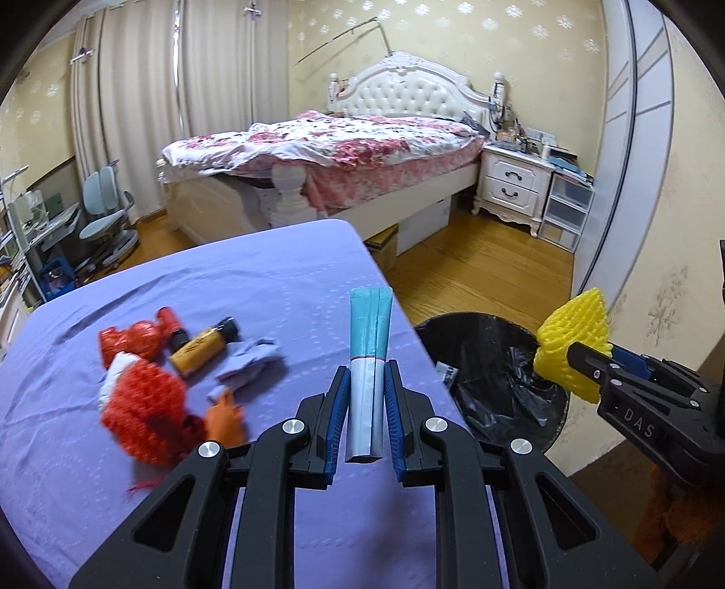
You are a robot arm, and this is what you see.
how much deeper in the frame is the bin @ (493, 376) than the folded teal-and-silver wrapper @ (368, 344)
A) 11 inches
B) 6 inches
A)
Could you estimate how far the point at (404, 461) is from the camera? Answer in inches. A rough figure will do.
3 inches
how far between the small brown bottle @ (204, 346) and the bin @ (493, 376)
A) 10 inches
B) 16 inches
B)
